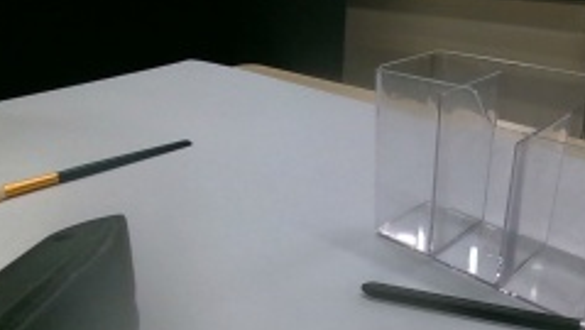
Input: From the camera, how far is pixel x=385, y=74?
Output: 271 millimeters
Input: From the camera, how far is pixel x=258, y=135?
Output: 482 millimeters
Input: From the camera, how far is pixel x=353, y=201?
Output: 358 millimeters
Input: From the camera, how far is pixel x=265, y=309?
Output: 258 millimeters
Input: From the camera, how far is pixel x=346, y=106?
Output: 551 millimeters
